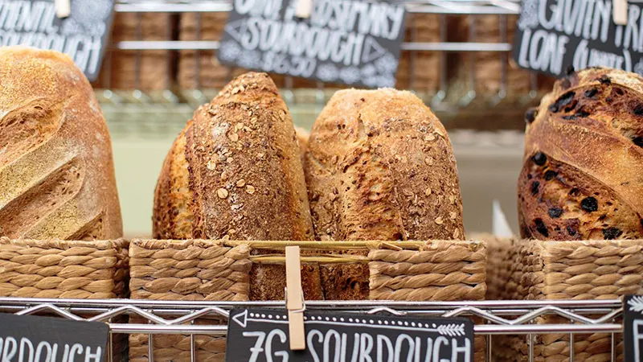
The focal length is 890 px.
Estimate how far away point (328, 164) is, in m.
0.74
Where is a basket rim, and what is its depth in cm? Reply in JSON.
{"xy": [312, 243], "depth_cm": 62.5}
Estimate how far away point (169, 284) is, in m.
0.64
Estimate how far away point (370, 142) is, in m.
0.70
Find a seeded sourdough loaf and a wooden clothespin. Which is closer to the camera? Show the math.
Seeded sourdough loaf: pixel (238, 180), depth ≈ 67.8 cm
Wooden clothespin: pixel (295, 299), depth ≈ 60.2 cm
Depths: 60.2 < 67.8
Closer to the camera: wooden clothespin
